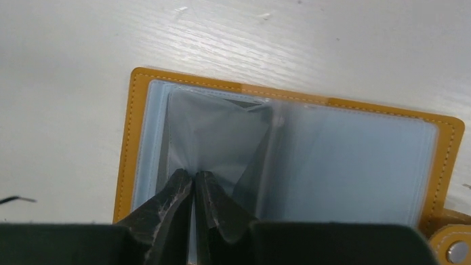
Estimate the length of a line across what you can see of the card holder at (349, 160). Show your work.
Actual size ≈ 16.5 cm
Edges: (123, 143), (444, 194)
Apparent size = √((444 − 123)² + (194 − 143)²) = 325 px
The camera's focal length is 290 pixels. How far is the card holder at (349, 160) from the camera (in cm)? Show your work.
Depth = focal length × actual size / apparent size = 290 × 16.5 / 325 = 14.7 cm
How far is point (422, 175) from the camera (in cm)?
13.9
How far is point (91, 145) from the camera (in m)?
0.17
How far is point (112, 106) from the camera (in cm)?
16.6
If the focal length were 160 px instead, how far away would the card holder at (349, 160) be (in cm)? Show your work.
Depth = focal length × actual size / apparent size = 160 × 16.5 / 325 = 8.1 cm
